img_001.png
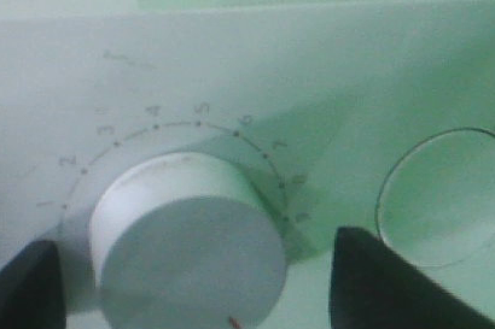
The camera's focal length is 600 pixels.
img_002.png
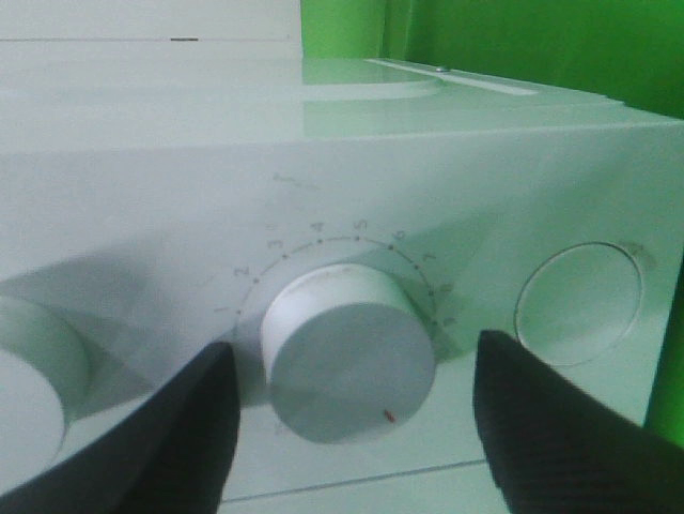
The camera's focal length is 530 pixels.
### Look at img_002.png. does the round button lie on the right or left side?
right

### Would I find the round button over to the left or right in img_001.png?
right

